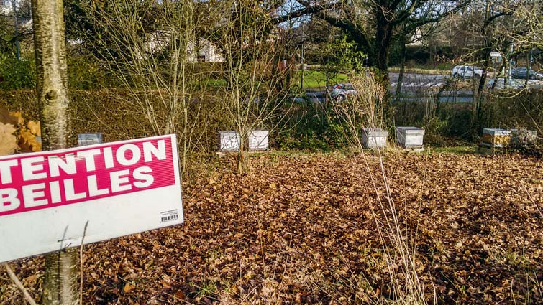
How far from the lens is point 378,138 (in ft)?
30.5

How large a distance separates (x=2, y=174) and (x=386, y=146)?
878 cm

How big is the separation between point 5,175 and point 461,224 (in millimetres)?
4598

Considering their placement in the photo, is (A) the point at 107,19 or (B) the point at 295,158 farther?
(B) the point at 295,158

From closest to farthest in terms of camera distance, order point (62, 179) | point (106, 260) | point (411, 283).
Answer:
point (62, 179), point (411, 283), point (106, 260)

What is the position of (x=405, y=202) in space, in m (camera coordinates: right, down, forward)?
(1.69, 0.62, 5.60)

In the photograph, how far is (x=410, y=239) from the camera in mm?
4571

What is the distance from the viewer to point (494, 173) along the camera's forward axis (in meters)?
7.39

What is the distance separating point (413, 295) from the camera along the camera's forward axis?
2383 millimetres

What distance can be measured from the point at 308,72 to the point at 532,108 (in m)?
5.92

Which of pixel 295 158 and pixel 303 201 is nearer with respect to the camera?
pixel 303 201

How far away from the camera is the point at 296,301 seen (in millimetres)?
3315

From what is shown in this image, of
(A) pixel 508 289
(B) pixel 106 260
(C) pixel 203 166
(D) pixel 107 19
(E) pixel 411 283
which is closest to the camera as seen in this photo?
(E) pixel 411 283

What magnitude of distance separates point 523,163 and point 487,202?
3163 mm

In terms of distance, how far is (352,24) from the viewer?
11.5m

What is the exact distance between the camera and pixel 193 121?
7185 millimetres

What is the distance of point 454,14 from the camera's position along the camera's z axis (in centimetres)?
1076

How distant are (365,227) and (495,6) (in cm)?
787

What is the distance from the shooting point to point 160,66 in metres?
6.47

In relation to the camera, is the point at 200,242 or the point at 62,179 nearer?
the point at 62,179

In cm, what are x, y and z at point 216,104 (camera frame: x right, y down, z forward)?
(-94, -83, 761)

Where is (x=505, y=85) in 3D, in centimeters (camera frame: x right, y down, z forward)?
(647, -187, 1230)

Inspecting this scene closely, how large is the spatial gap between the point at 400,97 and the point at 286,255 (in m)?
9.82
